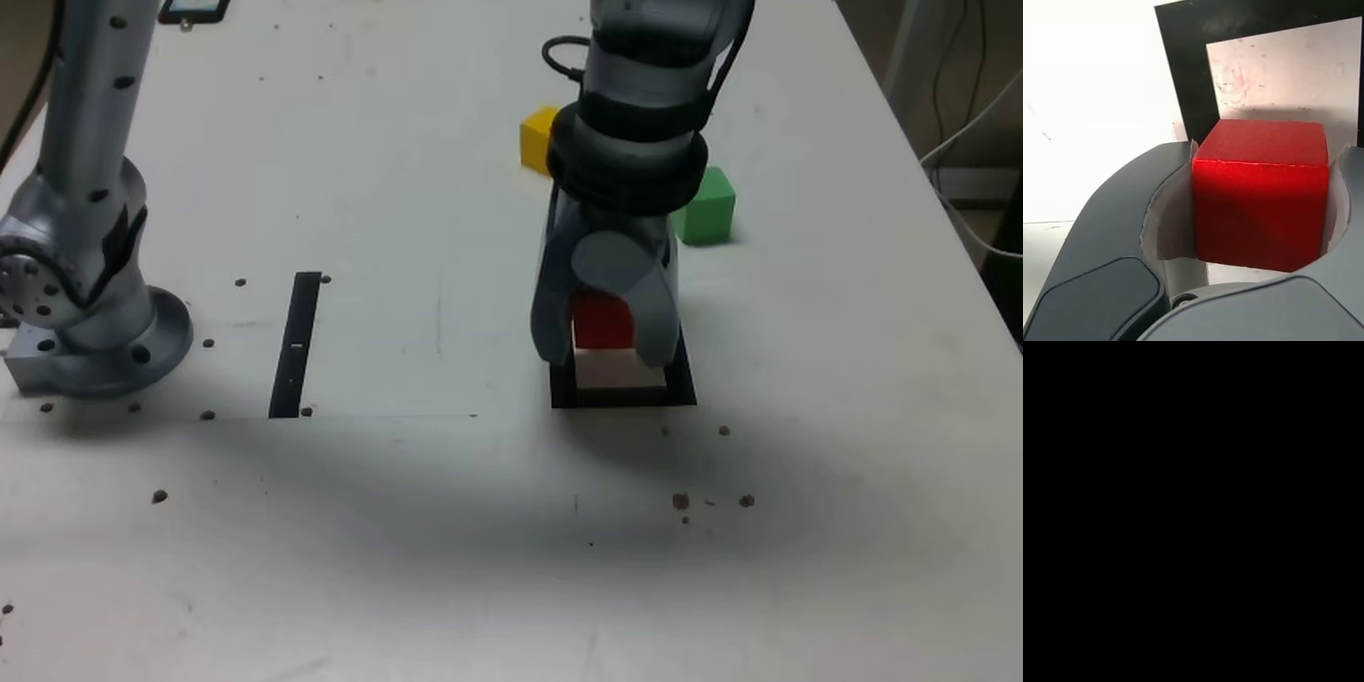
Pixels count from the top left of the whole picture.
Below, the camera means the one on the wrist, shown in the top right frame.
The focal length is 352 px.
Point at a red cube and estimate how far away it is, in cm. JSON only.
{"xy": [1259, 206], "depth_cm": 10.6}
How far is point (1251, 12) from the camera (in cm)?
13.7
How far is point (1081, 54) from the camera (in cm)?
15.8
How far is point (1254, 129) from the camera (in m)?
0.128
